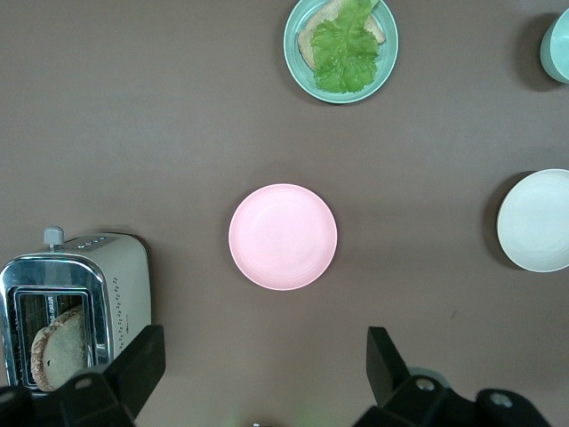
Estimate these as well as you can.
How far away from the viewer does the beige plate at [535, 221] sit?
25.5 inches
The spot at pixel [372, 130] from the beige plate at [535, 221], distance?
14.0 inches
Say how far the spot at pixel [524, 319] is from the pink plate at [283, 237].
20.5 inches
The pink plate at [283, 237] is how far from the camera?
25.8 inches
